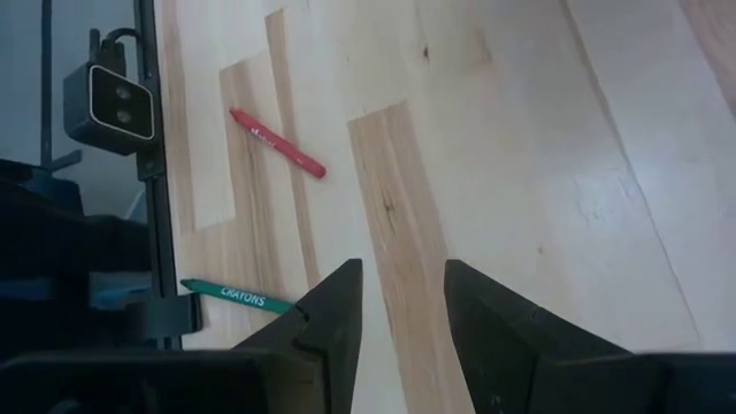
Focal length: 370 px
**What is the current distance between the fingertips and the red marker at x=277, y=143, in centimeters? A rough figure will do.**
16 centimeters.

